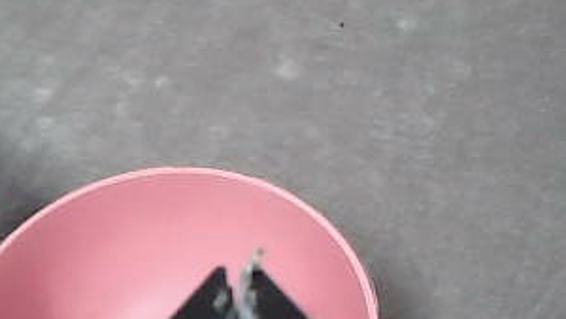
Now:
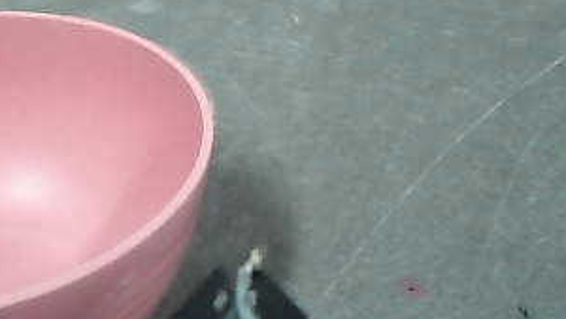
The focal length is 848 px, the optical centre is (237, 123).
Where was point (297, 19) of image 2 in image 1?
[431, 90]
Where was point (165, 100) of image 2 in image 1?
[331, 268]
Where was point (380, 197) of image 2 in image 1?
[510, 314]
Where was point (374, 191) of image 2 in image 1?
[505, 307]
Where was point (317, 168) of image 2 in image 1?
[453, 278]
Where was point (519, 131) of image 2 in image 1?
out of view
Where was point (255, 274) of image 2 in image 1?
on the gripper
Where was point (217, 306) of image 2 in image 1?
on the gripper
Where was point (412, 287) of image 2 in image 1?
out of view
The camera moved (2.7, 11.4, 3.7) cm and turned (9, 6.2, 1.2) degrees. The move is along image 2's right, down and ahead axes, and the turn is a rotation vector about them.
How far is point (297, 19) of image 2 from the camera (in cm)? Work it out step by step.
Same point in image 1: (431, 90)
Lens distortion: small
Without the rotation = (431, 90) rotated by (-9, -6.2, -1.2) degrees = (338, 220)
Parallax in y = 220 - 19 = 201 px
Pixels from centre = 220 - 123 = 97 px
Depth = (focal length × move down - pixels from centre × move ahead) / parallax = (848 × 11.4 - 97 × 3.7) / 201 = (9667.2 - 358.9) / 201 = 9308.3 / 201 = 46.3 cm
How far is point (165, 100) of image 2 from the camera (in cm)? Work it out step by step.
Same point in image 1: (331, 268)
Lens distortion: small
Without the rotation = (331, 268) rotated by (-9, -6.2, -1.2) degrees = (245, 408)
Parallax in y = 408 - 100 = 308 px
Pixels from centre = 408 - 123 = 285 px
Depth = (focal length × move down - pixels from centre × move ahead) / parallax = (848 × 11.4 - 285 × 3.7) / 308 = (9667.2 - 1054.5) / 308 = 8612.7 / 308 = 28.0 cm
